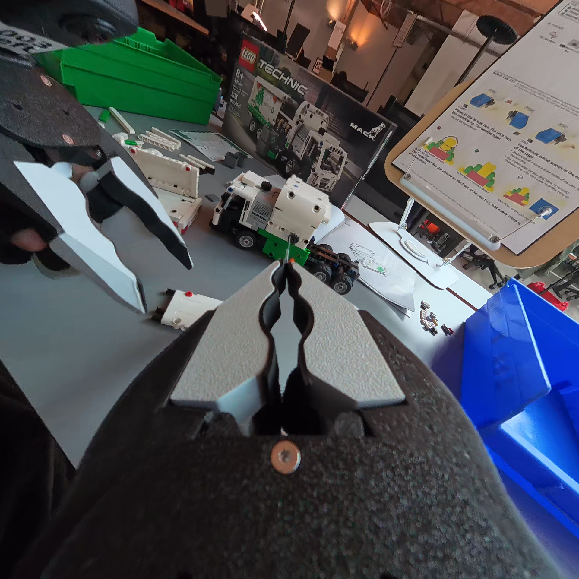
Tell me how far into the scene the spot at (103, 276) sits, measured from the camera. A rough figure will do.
15 cm

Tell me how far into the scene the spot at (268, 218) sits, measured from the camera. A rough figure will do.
29 cm

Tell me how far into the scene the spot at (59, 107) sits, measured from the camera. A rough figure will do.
16 cm

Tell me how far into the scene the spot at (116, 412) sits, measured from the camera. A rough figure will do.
6 cm

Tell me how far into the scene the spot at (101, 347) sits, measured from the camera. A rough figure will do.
18 cm

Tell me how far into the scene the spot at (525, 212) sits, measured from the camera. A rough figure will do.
41 cm

